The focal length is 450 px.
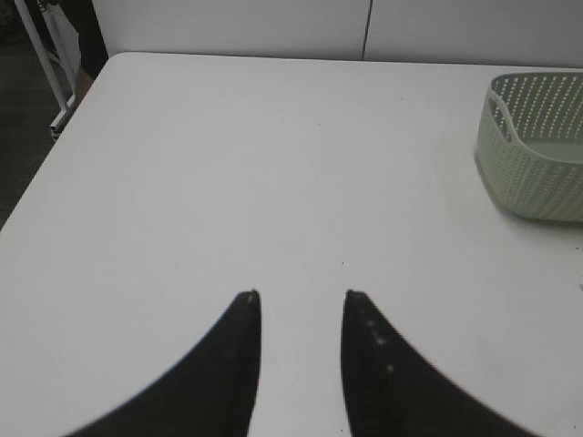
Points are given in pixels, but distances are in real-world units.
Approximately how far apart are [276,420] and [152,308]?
0.140m

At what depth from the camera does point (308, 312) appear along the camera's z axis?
0.387 m

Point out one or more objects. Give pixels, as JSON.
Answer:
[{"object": "basket", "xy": [537, 150]}]

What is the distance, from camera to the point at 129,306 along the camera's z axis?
1.259 ft

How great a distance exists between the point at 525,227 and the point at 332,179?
20.7cm

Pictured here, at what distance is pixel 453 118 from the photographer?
23.44 inches

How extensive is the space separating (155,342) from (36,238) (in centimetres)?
16.8

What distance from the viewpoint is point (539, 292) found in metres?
0.413

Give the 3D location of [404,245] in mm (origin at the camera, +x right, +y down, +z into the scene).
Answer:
(110, 39, 444)

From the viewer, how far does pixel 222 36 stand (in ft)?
2.225

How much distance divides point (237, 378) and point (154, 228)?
0.383 metres

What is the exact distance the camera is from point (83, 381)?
0.340 metres

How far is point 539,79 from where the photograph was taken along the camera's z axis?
515 mm

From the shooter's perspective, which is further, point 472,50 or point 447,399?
point 472,50

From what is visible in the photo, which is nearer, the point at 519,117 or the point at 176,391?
the point at 176,391

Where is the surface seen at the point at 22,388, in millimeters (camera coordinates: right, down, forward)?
(-201, 135, 333)

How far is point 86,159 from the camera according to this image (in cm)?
51.0

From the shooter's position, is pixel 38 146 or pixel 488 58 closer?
pixel 488 58
